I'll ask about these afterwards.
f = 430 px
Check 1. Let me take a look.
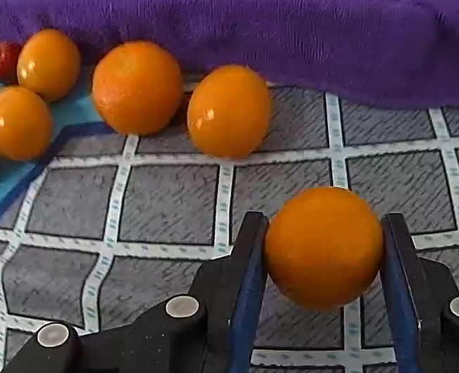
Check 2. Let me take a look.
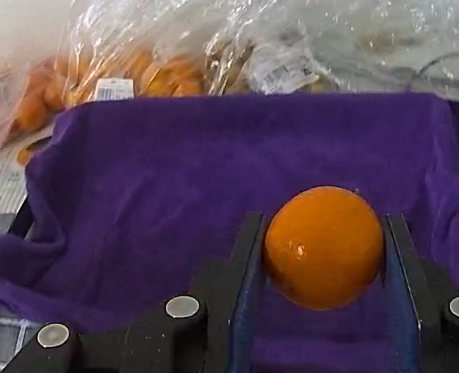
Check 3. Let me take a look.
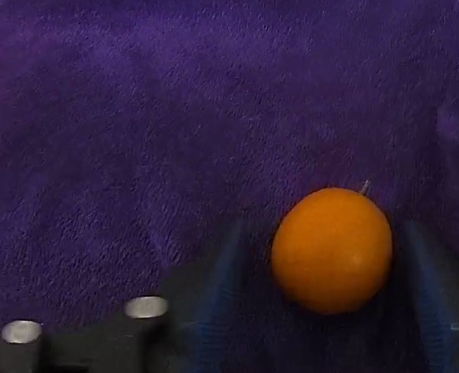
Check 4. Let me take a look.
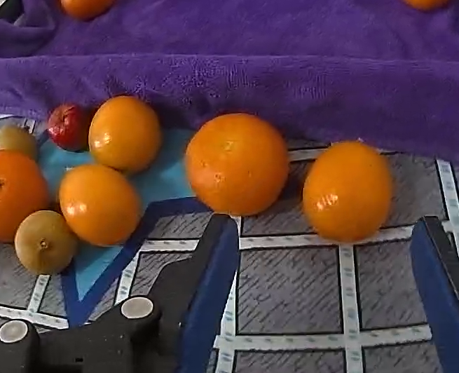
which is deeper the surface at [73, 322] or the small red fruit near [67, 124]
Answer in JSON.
{"value": "small red fruit near [67, 124]"}
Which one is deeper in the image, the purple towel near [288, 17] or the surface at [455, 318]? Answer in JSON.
{"value": "purple towel near [288, 17]"}
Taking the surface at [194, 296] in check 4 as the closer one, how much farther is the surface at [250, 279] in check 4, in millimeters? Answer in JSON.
{"value_mm": 67}
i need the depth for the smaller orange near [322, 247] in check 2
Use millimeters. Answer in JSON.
{"value_mm": 101}
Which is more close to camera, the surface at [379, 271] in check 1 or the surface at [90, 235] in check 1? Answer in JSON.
{"value": "surface at [379, 271] in check 1"}
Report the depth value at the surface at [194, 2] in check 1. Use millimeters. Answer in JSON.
{"value_mm": 167}
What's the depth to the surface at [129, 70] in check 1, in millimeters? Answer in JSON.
{"value_mm": 164}
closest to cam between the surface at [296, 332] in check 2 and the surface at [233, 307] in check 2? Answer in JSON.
{"value": "surface at [233, 307] in check 2"}
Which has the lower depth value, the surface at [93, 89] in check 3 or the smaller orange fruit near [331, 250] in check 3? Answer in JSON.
{"value": "smaller orange fruit near [331, 250] in check 3"}
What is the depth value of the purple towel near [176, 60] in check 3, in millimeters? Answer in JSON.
{"value_mm": 171}
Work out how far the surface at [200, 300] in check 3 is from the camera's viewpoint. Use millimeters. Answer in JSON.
{"value_mm": 87}
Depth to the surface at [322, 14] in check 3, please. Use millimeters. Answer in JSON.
{"value_mm": 155}
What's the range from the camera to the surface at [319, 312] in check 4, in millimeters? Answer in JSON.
{"value_mm": 143}
